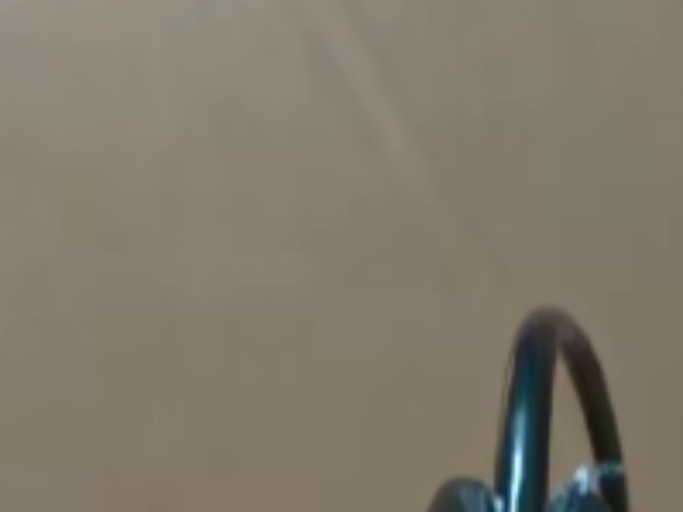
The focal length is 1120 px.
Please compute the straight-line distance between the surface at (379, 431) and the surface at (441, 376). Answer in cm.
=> 4 centimetres
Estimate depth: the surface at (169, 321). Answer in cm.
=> 52 centimetres
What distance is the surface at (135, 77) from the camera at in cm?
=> 50 centimetres
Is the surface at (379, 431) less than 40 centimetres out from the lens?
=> no
